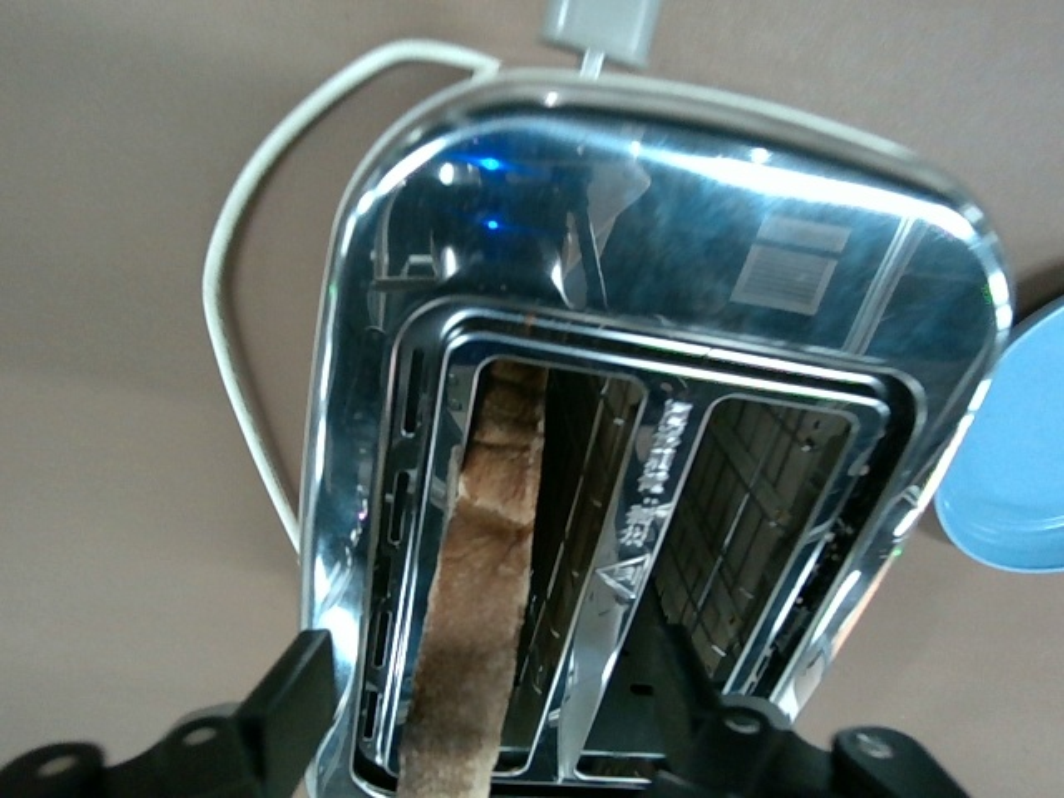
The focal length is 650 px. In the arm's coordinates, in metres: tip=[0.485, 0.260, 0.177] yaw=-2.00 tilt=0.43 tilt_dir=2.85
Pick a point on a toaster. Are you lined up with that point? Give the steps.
Toaster: at (762, 306)
Going straight down, the gripper lands at: (496, 649)
Offset right in the image ≈ 0.058 m
Offset up in the image ≈ 0.088 m
Image right, in the arm's axes = (cos(yaw), sin(yaw)) = (cos(-2.00), sin(-2.00)) = (-0.416, -0.909)
Image up, in the arm's axes = (-sin(yaw), cos(yaw)) = (0.909, -0.416)
Move = offset right * image right + offset up * image up = 0.058 * (-0.416, -0.909) + 0.088 * (0.909, -0.416) = (0.056, -0.089) m
Goal = tip + move = (0.485, 0.260) + (0.056, -0.089) = (0.541, 0.171) m
Distance to move = sqrt(0.056^2 + (-0.089)^2) = 0.105 m
Lined up (within 0.02 m)? 0.105 >= 0.02, so no
